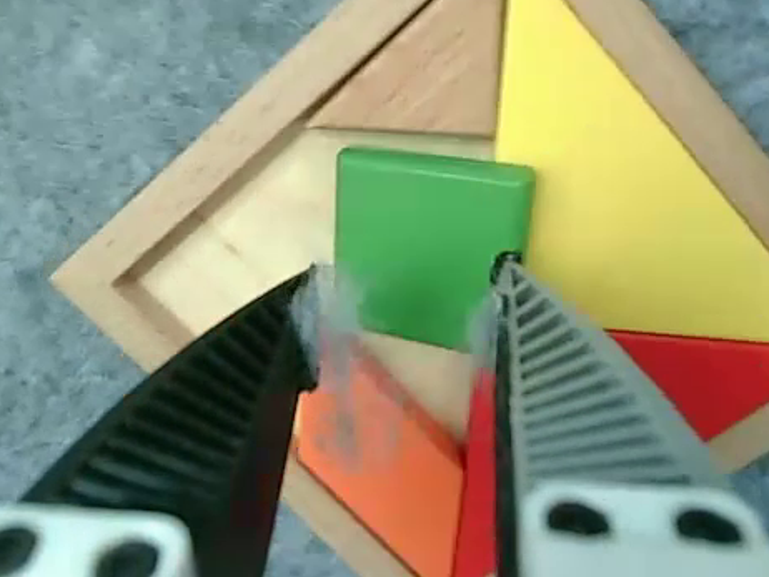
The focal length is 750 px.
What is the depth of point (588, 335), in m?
0.10
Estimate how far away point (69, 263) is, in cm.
15.2
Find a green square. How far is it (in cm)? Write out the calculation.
Location: (421, 240)
Opposite edges: (416, 340), (438, 155)
Span in pixels = sqrt((438 - 416)**2 + (340 - 155)**2) = 186 px
Physical span ~ 3.6 cm
Distance = focal length * physical span / span in pixels = 750 * 3.6 / 186 = 14.5 cm
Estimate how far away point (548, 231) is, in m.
0.14
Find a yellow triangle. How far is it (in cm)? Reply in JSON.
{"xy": [631, 200], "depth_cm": 13.6}
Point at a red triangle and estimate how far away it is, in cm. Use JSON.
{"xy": [713, 381], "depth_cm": 14.6}
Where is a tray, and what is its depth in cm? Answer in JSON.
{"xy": [248, 107], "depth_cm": 13.8}
